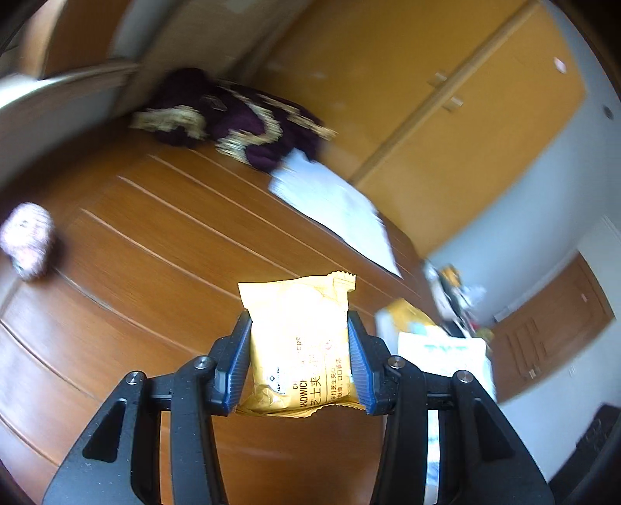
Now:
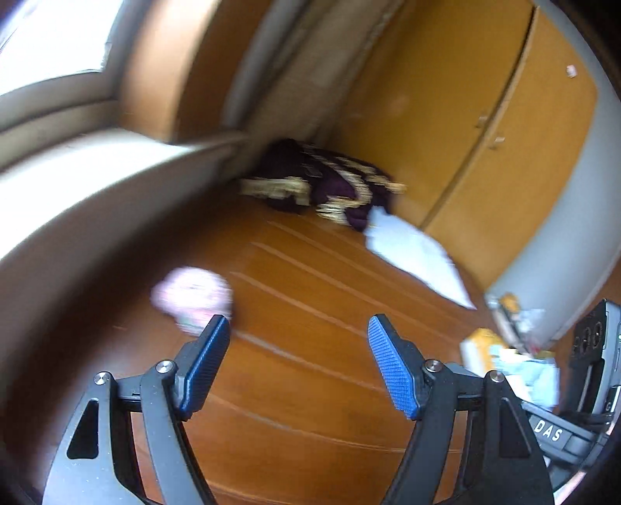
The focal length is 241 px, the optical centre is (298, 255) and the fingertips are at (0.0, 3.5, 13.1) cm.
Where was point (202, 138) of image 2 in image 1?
[79, 69]
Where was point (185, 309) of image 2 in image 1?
[14, 249]
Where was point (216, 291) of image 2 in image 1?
[36, 228]
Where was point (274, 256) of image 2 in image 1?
[136, 191]
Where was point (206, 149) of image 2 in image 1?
[78, 79]
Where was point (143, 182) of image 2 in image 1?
[3, 122]
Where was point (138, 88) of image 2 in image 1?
out of view
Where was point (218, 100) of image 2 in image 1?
[104, 28]
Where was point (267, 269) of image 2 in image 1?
[120, 206]
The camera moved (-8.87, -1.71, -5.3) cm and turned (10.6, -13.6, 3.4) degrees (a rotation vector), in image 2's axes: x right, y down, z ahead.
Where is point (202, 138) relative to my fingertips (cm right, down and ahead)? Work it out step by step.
Match in image 1: (79, 69)
Lens distortion: too large to triangulate
Estimated depth ≈ 24.0 cm
Right of the camera ≈ -11.2 cm
Down from the camera ≈ -13.5 cm
Offset = (right, down, depth) − fingertips = (-11.2, -13.5, 24.0) − (0.0, 3.5, 13.1) = (-11.2, -17.0, 10.9) cm
Is that point where the fingertips would close? no
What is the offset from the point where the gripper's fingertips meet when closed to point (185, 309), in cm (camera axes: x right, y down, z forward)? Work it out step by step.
Match in image 1: (14, 249)
Lens distortion: too large to triangulate
Estimated depth ≈ 16.8 cm
Right of the camera ≈ -8.7 cm
Down from the camera ≈ 4.2 cm
Offset = (right, down, depth) − fingertips = (-8.7, 4.2, 16.8) − (0.0, 3.5, 13.1) = (-8.7, 0.7, 3.7) cm
Is that point where the fingertips would close? no
